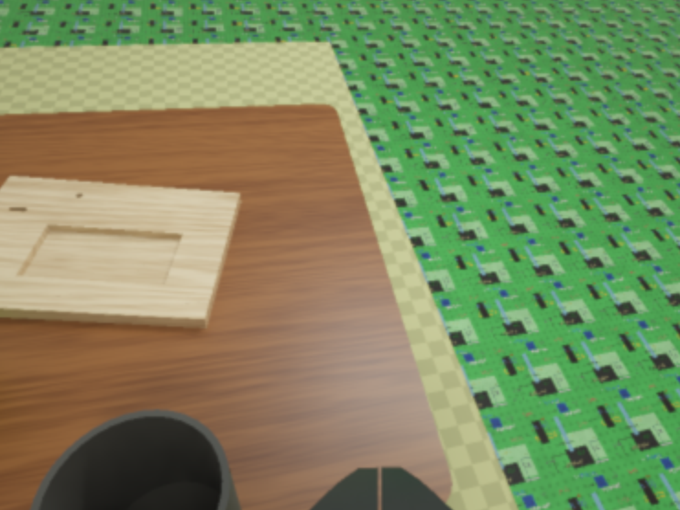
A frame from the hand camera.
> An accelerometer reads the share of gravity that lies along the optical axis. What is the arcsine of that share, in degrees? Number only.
48
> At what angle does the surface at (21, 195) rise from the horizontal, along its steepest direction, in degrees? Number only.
0
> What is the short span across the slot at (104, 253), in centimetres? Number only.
5
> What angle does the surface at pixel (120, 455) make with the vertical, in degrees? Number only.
0
